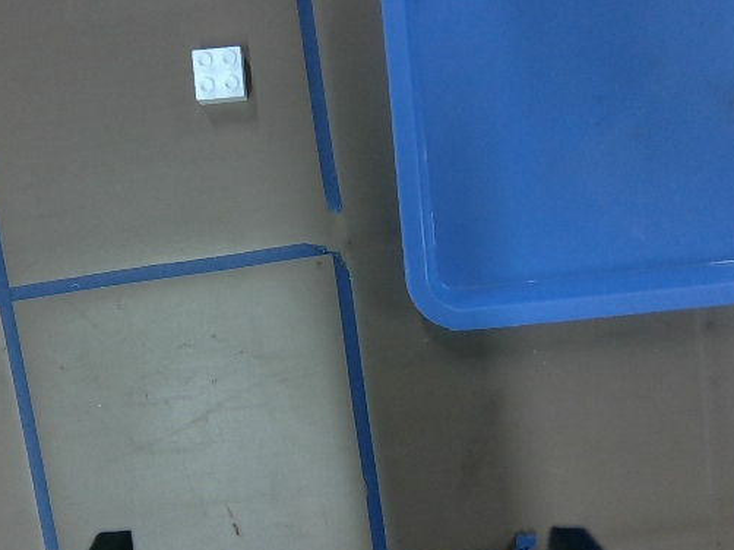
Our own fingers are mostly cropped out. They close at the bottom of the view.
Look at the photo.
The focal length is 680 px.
how far to the white block from gripper tips in each direction
(in meters)
0.061 m to the left, 0.178 m up and 0.309 m forward
how far to the large shallow blue plastic tray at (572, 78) from gripper tips in each direction
(in meters)
0.174 m to the right, 0.169 m up and 0.307 m forward
